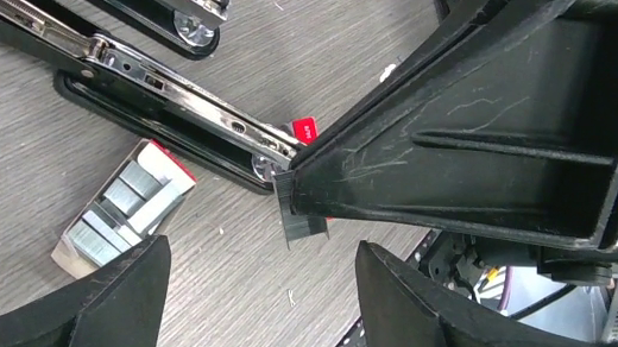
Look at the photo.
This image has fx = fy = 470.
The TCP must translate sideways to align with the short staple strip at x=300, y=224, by 0.4 inches right.
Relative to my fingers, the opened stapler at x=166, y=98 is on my left.
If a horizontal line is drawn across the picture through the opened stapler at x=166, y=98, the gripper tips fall below it.
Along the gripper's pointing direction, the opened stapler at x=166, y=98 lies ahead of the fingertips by 4.3 inches.
